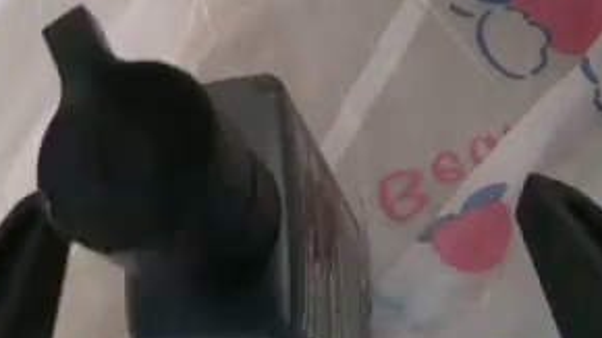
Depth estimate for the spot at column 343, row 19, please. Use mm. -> approximately 225 mm
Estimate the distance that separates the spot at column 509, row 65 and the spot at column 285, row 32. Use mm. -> approximately 69 mm
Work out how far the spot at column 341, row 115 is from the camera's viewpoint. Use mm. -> approximately 218 mm
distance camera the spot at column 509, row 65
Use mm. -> approximately 214 mm
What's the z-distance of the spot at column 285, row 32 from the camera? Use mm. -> approximately 223 mm
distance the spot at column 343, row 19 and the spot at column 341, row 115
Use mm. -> approximately 32 mm
